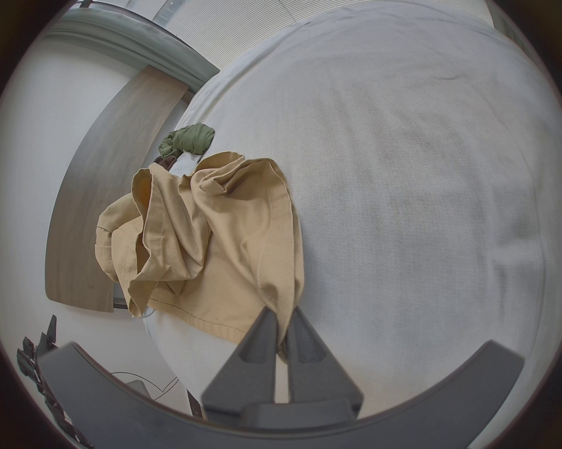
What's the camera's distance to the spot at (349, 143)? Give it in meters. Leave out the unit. 0.114
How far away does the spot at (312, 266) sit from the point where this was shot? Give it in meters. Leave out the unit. 0.109
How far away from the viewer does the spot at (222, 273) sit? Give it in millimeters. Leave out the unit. 142
